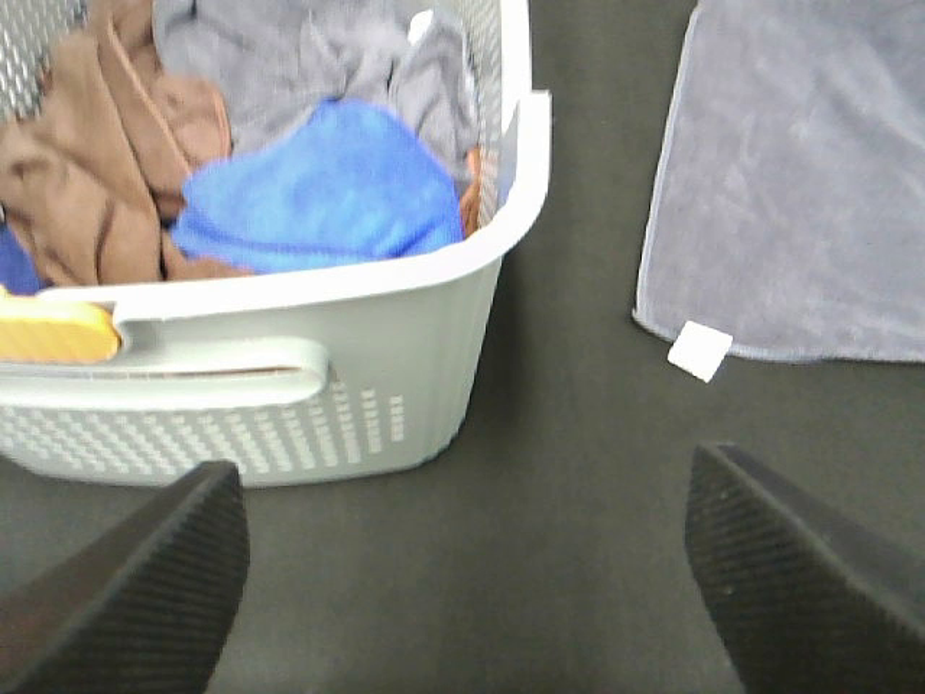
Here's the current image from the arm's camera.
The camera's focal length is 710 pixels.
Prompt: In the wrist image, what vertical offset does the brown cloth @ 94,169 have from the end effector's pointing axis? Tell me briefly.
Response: Just 1.1 cm up.

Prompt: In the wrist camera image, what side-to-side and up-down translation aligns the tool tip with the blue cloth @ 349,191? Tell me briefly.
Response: 5.4 cm to the left and 0.1 cm up, roughly.

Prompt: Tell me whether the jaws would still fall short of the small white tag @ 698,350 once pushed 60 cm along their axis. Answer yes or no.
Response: No

